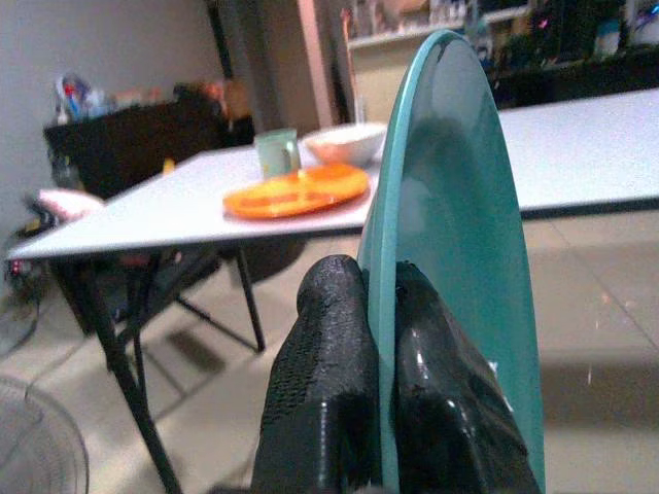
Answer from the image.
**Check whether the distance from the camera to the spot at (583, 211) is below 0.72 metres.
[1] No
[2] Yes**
2

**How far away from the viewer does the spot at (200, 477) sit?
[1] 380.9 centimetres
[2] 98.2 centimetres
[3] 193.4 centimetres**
2

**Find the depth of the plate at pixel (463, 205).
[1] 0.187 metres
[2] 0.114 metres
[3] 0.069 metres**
1

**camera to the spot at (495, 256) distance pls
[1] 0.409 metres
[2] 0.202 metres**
2

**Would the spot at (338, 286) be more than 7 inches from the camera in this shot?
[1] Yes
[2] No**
2

